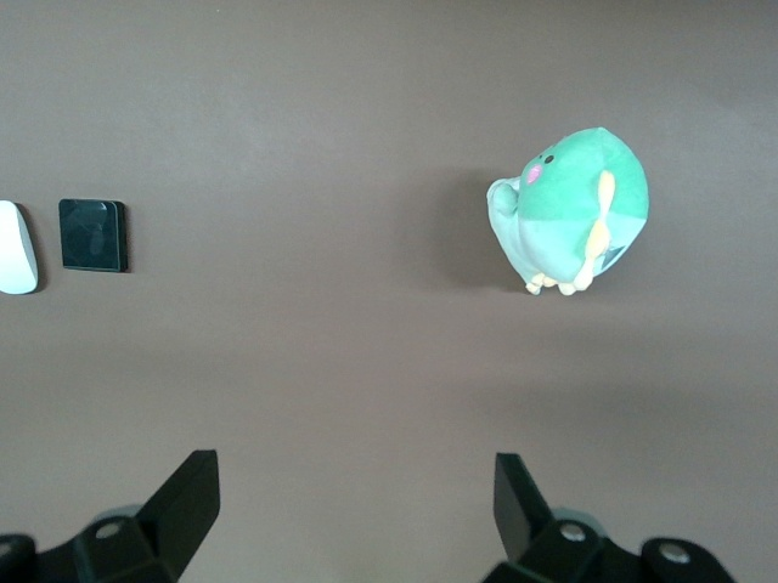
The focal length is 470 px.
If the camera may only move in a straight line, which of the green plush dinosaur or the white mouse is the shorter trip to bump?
the green plush dinosaur
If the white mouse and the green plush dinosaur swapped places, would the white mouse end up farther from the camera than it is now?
no
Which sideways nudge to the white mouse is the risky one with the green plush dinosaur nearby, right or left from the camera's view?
right
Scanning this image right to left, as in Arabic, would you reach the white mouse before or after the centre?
after
